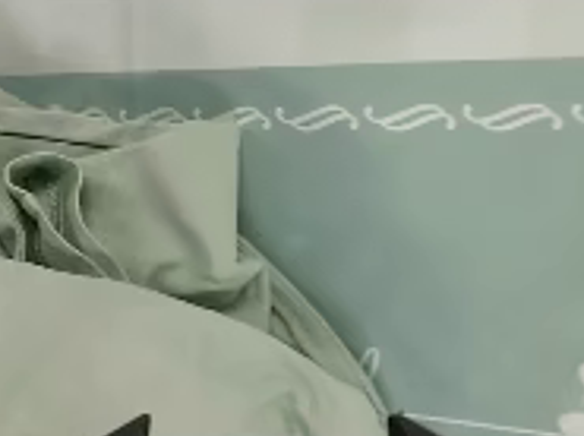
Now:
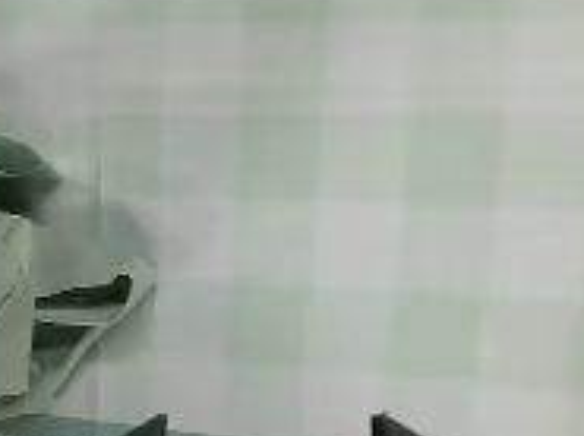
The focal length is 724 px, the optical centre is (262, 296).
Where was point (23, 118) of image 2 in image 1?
out of view
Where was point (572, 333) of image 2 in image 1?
out of view
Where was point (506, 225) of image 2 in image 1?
out of view
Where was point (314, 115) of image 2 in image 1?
out of view
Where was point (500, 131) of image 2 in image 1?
out of view
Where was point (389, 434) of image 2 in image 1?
on the gripper
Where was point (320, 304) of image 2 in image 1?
out of view
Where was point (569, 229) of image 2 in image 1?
out of view
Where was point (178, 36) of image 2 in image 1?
out of view
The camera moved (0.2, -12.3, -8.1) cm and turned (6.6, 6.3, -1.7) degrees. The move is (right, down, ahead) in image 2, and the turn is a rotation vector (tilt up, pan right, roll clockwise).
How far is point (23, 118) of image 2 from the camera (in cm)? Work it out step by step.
Same point in image 1: out of view, so can't triangulate
Depth: about 36.8 cm
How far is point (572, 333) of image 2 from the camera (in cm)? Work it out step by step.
Same point in image 1: out of view, so can't triangulate
Depth: about 31.4 cm
